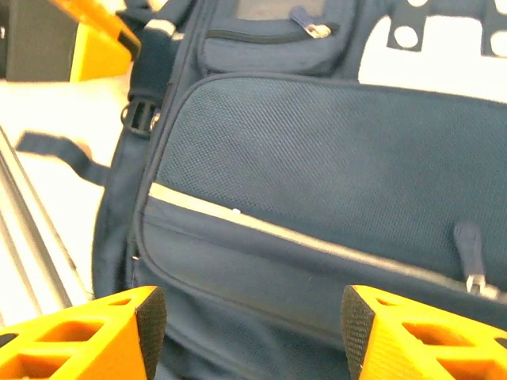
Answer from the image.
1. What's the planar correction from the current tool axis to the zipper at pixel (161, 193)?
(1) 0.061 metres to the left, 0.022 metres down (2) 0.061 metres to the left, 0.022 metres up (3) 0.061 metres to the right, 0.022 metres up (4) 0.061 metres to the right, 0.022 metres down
1
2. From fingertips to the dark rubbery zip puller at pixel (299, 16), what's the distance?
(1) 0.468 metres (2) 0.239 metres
2
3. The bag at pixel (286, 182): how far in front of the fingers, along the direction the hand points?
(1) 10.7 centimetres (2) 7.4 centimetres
1
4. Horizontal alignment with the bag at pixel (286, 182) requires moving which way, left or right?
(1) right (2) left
1
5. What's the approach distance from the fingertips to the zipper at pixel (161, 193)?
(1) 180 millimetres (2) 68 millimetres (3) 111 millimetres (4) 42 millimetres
3
